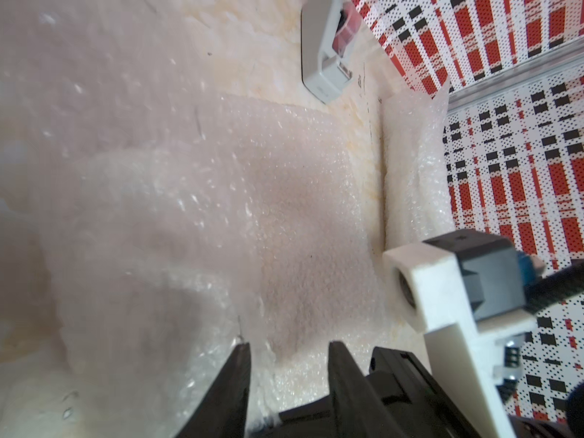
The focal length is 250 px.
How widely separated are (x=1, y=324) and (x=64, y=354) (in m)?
0.03

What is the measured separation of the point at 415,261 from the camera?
4.32 inches

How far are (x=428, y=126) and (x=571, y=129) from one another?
1.444 ft

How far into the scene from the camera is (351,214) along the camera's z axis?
1.074ft

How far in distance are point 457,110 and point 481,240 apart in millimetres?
772

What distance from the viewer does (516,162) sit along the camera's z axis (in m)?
0.60

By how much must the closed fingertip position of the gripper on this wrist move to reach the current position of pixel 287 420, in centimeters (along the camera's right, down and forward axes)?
(-0.1, 4.4, 2.7)

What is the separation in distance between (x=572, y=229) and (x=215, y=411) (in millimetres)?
754

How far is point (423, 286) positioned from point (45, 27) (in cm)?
22.3

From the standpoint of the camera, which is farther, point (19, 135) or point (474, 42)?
point (474, 42)

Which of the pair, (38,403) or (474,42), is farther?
(474,42)

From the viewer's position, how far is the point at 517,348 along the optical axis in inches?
4.11

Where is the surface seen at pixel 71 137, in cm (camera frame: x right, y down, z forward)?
(-11.8, -4.1, 12.9)

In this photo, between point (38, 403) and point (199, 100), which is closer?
point (38, 403)

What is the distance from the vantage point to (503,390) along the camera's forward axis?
0.384 feet

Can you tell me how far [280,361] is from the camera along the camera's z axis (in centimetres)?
21.1

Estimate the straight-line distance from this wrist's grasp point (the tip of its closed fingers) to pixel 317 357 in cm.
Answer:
17.0

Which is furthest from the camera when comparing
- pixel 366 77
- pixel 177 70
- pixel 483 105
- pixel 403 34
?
pixel 483 105

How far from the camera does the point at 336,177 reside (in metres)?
0.31

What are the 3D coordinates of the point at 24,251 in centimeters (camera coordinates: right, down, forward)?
(-12.4, 1.4, 11.2)

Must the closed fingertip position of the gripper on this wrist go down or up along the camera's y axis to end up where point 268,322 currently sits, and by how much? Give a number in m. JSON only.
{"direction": "down", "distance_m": 0.032}

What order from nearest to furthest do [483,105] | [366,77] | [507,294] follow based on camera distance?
[507,294]
[366,77]
[483,105]

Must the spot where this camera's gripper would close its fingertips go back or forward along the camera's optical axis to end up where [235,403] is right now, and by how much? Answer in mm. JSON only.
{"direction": "back", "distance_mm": 22}

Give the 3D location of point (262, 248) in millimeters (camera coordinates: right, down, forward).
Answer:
(-26, 24, 214)

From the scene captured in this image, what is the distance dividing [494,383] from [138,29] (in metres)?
0.27

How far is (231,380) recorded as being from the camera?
73mm

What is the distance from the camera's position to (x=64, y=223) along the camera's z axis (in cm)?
12.3
